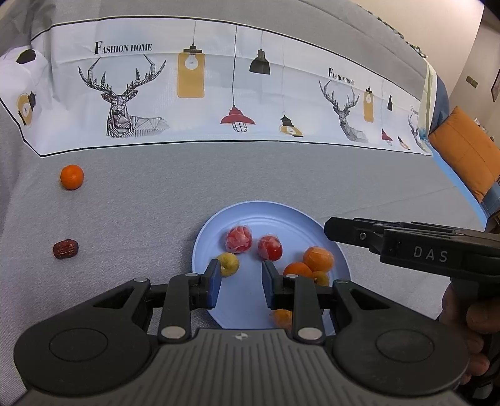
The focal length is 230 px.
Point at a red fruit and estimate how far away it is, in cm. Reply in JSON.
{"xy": [269, 245], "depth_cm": 26.6}
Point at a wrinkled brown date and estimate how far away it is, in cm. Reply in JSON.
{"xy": [66, 248], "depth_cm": 20.0}
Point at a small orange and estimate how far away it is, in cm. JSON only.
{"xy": [72, 174], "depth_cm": 25.6}
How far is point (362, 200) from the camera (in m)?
0.431
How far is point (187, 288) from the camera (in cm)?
8.8
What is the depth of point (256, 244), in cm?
29.0
